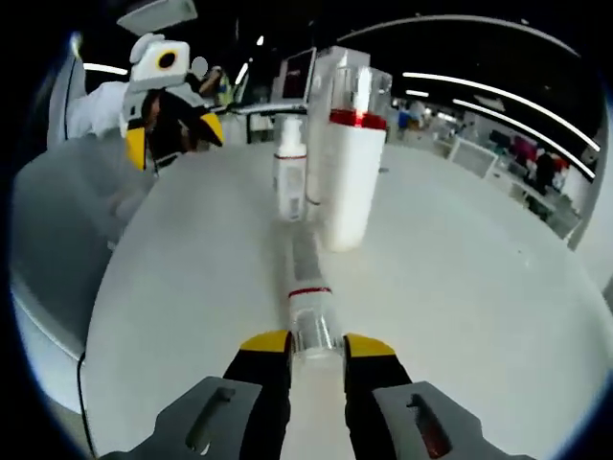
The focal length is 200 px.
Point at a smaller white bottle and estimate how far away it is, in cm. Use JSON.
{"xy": [290, 158], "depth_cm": 17.5}
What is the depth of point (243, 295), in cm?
14.9
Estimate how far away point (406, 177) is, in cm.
43.3
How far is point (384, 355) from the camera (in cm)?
7.9
